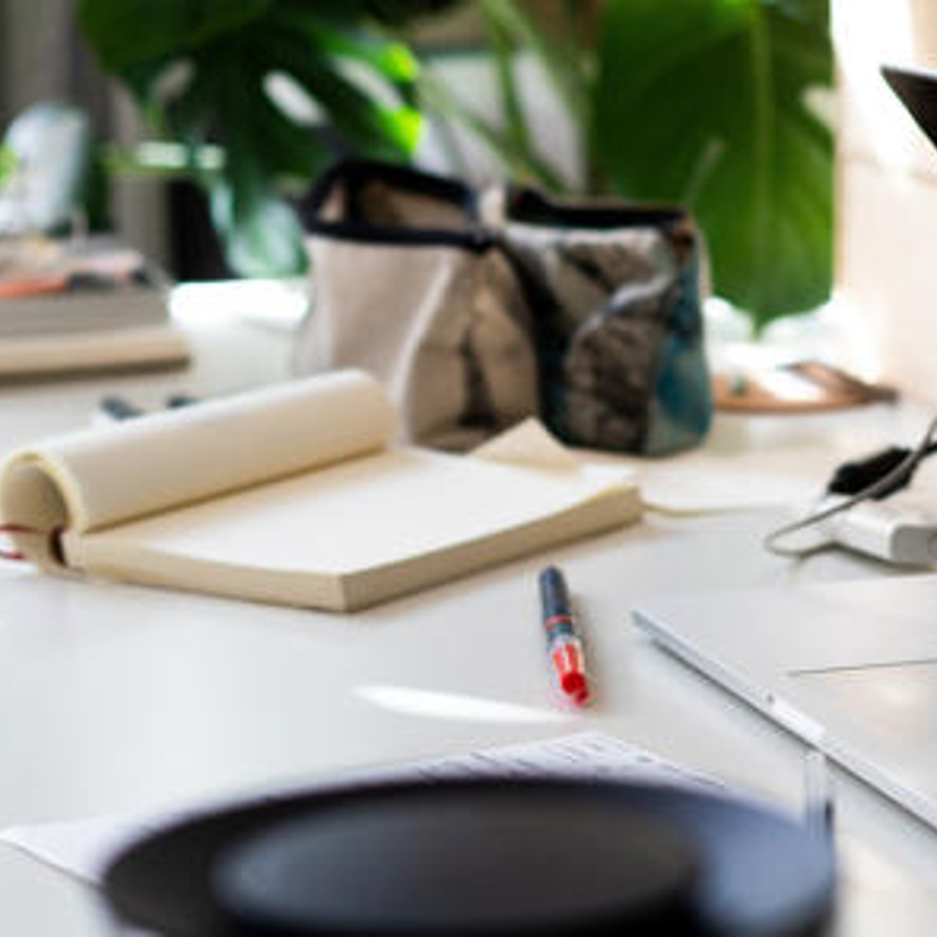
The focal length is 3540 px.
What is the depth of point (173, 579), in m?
1.463
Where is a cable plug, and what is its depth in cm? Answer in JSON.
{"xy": [900, 538], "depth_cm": 147.0}
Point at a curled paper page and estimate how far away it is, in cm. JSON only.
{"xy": [185, 455], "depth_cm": 151.6}
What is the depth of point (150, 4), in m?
2.100
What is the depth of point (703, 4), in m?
1.962
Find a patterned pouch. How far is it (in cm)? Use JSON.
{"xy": [509, 309], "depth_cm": 167.1}
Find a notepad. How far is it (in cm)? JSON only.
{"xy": [290, 500], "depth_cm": 153.7}
